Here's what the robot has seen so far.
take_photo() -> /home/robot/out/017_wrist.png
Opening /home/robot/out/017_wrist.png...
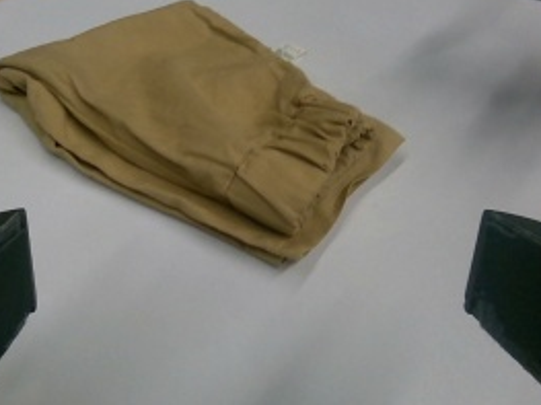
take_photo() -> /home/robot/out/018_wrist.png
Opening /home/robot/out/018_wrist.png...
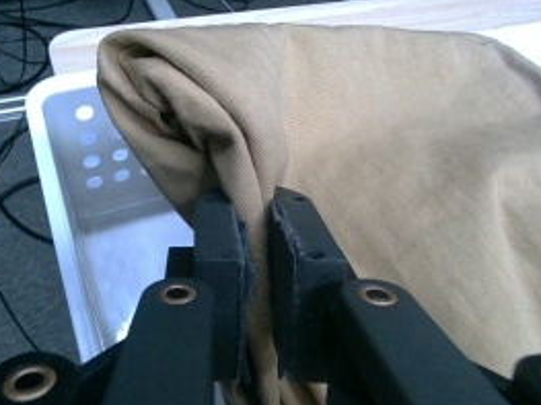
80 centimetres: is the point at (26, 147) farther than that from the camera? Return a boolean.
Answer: True
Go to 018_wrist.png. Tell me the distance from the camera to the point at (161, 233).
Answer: I'd say 24.4 centimetres.
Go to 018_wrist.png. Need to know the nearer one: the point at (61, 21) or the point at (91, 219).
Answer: Pretty sure it's the point at (91, 219).
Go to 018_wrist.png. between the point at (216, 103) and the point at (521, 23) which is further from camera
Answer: The point at (521, 23).
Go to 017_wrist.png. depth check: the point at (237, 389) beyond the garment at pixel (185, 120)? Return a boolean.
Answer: False
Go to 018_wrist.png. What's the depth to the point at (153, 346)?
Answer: About 5.7 centimetres.
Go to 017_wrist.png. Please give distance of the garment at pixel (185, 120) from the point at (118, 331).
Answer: My estimate is 11.5 centimetres.
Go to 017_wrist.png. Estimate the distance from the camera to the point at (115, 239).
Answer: Approximately 21.5 centimetres.
